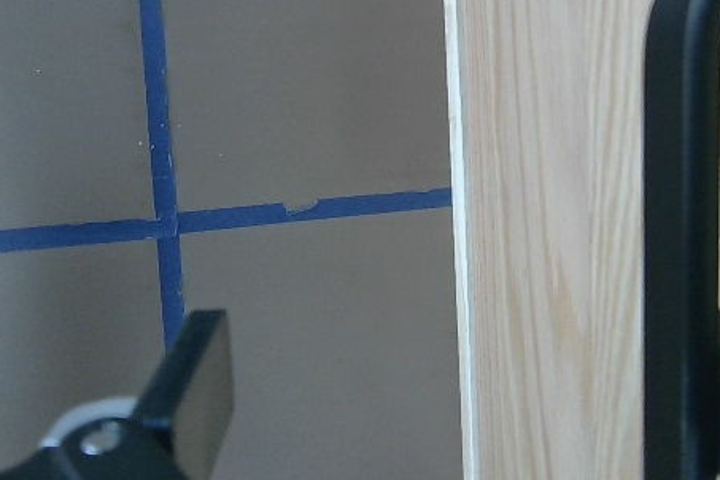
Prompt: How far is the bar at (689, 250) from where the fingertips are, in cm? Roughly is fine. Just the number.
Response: 6

